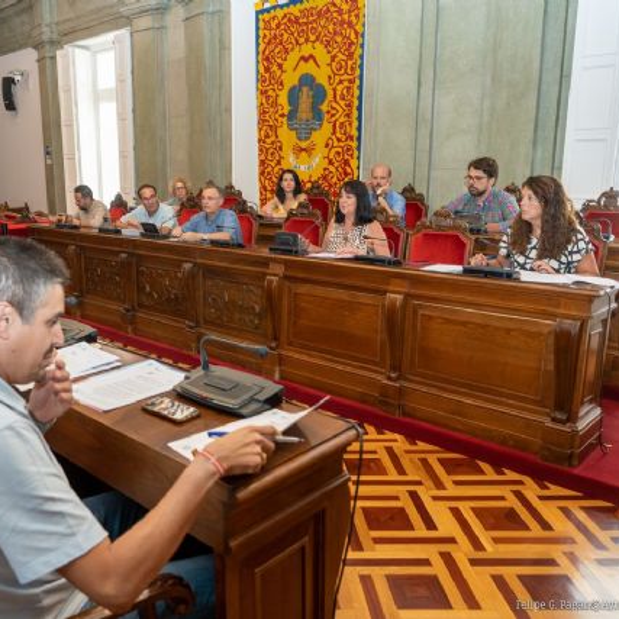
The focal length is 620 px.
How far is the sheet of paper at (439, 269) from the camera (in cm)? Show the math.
Edge pixels: (422, 267), (463, 269)
Physical span parallel to the image plane ≈ 21.6 cm
Span in the image = √((463 − 422)² + (269 − 267)²) = 41 px
Depth = focal length × physical span / span in the image = 620 × 21.6 / 41 = 326.6 cm
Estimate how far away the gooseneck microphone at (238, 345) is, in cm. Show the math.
Edge pixels: (199, 366), (270, 350)
Physical span parallel to the image plane ≈ 18.4 cm
Span in the image = √((270 − 199)² + (366 − 350)²) = 73 px
Depth = focal length × physical span / span in the image = 620 × 18.4 / 73 = 156.3 cm
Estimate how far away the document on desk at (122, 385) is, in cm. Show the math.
Edge pixels: (76, 401), (177, 369)
Physical span parallel to the image plane ≈ 29.0 cm
Span in the image = √((177 − 76)² + (401 − 369)²) = 106 px
Depth = focal length × physical span / span in the image = 620 × 29.0 / 106 = 169.6 cm
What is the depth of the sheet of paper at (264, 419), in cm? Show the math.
Edge pixels: (175, 452), (310, 410)
Physical span parallel to the image plane ≈ 31.3 cm
Span in the image = √((310 − 175)² + (452 − 410)²) = 141 px
Depth = focal length × physical span / span in the image = 620 × 31.3 / 141 = 137.6 cm
